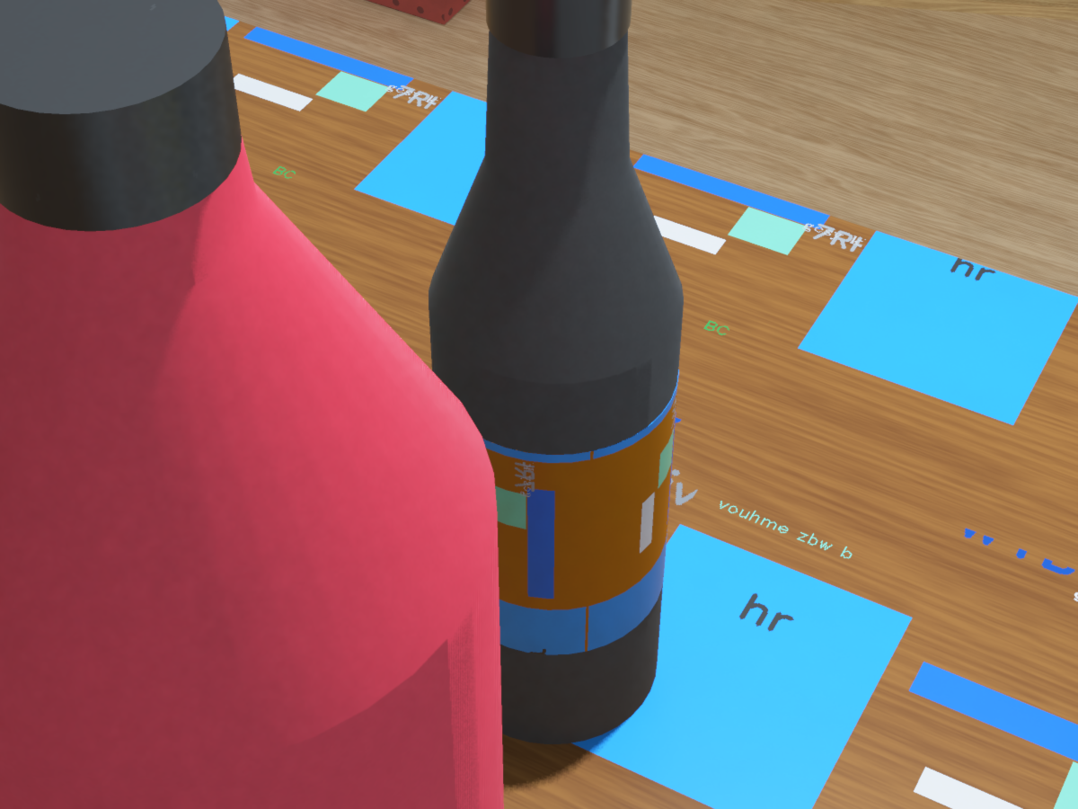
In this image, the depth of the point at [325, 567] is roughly 23 cm.
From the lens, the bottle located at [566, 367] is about 42 cm away.
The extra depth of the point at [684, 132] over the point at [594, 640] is 151 cm.
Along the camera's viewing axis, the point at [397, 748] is 25 cm out.
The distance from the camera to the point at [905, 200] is 191 cm.
